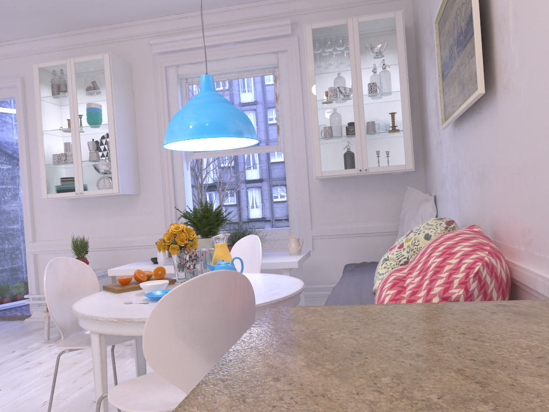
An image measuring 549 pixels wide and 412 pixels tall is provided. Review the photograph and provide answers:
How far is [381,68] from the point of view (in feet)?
12.8

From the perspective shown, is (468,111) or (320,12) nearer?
(468,111)

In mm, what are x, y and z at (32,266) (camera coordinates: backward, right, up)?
(-4997, -2538, -640)

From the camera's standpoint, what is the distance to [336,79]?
3.97 metres

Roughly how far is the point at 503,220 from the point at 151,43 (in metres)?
3.82

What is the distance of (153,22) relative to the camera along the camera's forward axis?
4.66 m

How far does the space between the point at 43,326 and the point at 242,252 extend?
103 inches

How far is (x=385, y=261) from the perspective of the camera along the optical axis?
244 centimetres

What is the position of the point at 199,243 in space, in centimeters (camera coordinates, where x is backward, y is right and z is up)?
(-403, -64, -32)

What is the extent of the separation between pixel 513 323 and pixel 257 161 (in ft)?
24.1

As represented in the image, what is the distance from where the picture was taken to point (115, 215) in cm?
482

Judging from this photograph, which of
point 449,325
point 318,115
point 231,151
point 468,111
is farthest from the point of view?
point 231,151

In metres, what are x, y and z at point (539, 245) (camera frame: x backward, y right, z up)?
(-1.45, 0.81, -0.12)

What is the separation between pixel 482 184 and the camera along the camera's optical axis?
211 cm

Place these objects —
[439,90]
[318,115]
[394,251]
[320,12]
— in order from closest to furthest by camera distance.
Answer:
1. [394,251]
2. [439,90]
3. [318,115]
4. [320,12]

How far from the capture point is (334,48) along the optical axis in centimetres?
398

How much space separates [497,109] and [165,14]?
12.0 ft

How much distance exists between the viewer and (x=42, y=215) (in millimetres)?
4990

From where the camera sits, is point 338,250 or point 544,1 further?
point 338,250

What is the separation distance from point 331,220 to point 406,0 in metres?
2.07

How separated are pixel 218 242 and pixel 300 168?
202 cm

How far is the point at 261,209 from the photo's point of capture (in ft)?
26.1

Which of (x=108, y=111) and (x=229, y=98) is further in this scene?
(x=229, y=98)
